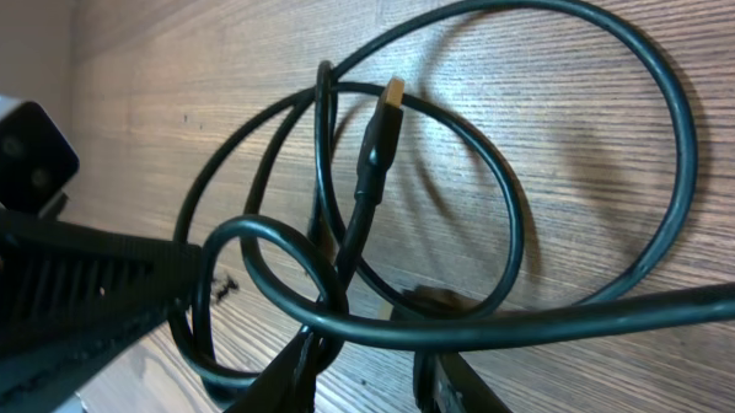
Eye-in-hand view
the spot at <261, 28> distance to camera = 0.287 m
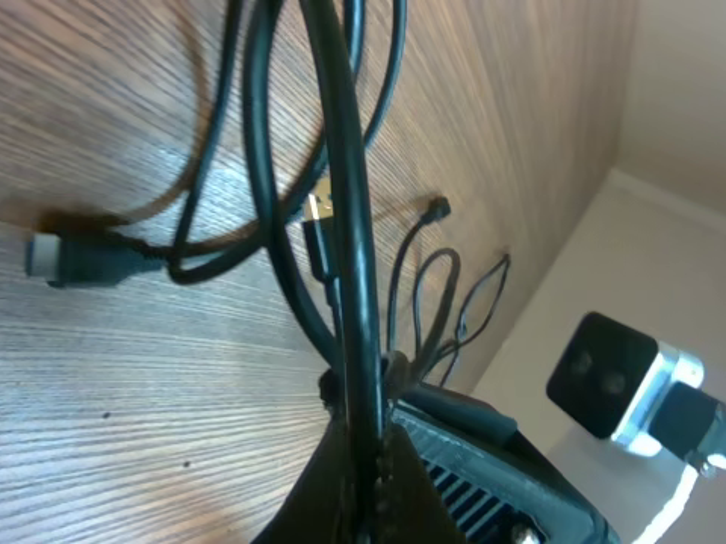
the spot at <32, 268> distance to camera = 0.164 m
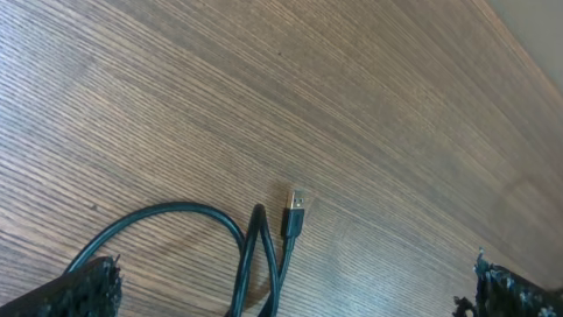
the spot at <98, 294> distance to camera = 0.089 m
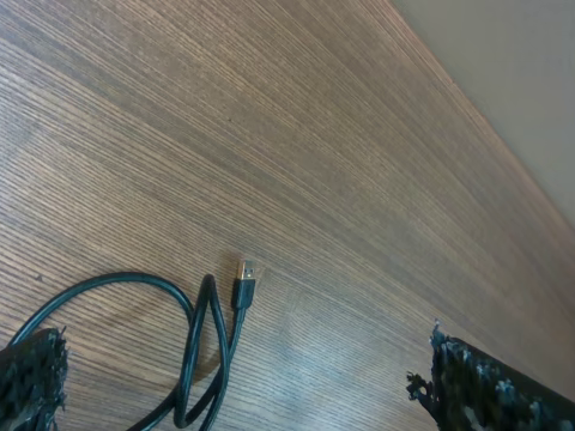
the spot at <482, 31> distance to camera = 0.376 m
